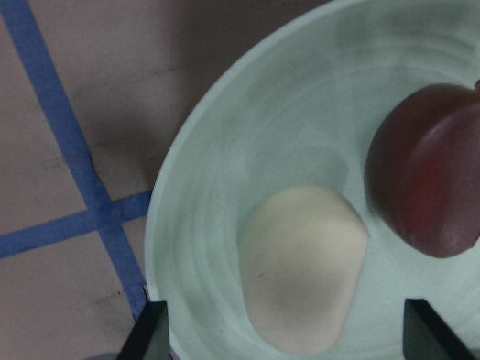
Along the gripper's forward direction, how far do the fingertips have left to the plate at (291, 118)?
0.014 meters

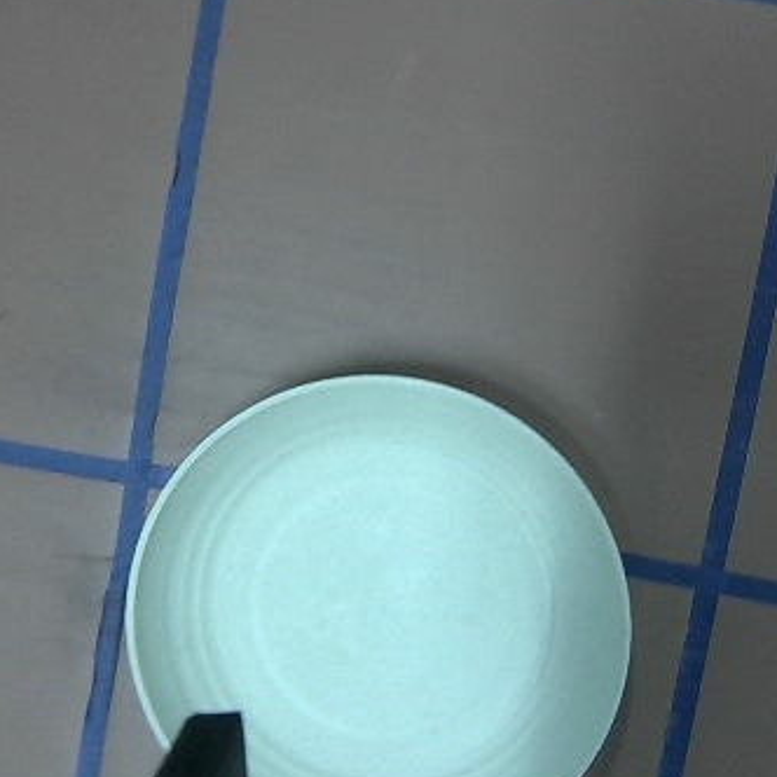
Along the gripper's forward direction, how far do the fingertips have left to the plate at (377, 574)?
0.285 meters

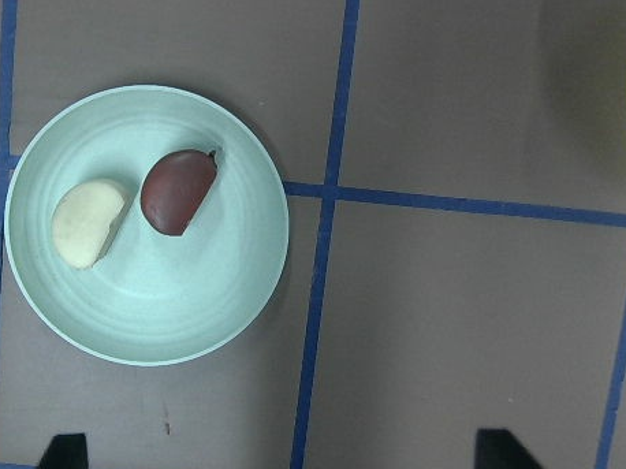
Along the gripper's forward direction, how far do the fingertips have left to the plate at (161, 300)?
0.312 meters

